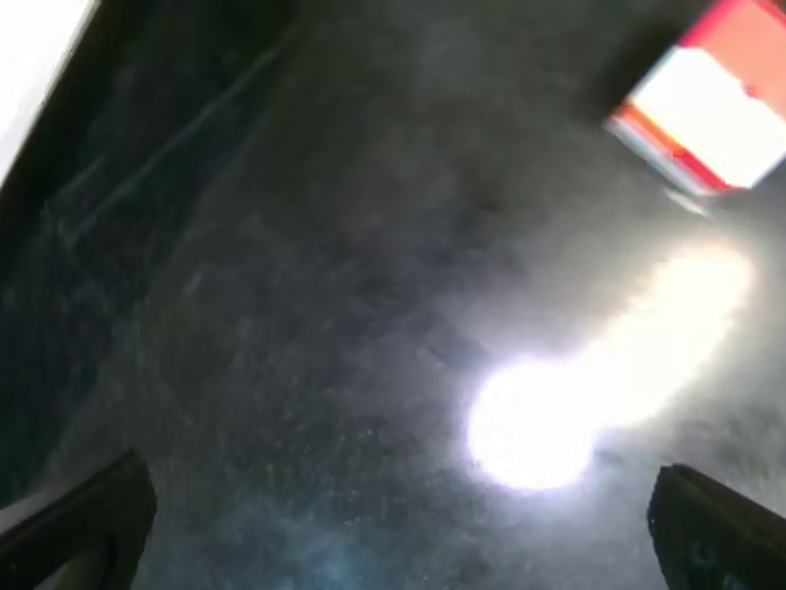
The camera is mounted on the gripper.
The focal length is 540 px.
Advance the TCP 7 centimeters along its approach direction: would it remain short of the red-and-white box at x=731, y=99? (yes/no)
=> Yes
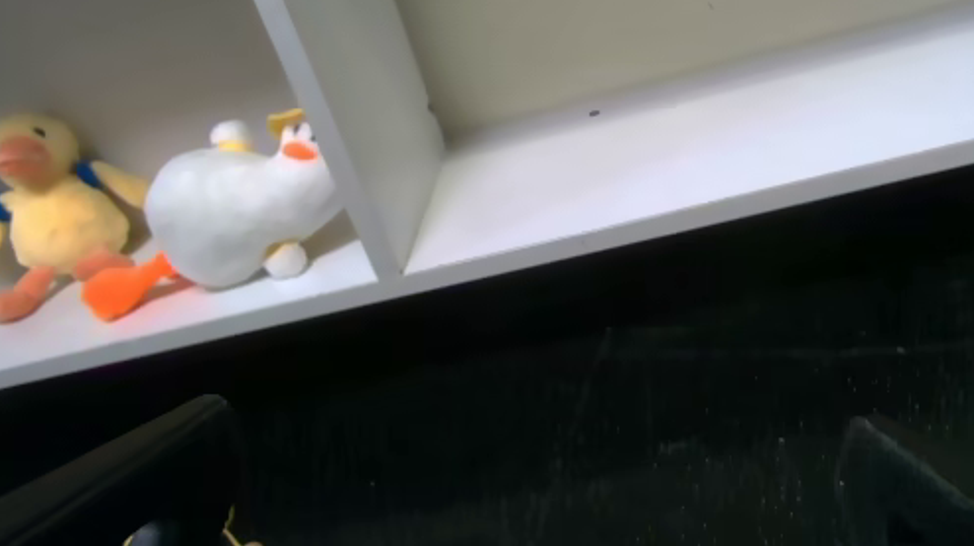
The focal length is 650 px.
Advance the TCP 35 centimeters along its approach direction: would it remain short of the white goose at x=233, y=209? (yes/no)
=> No
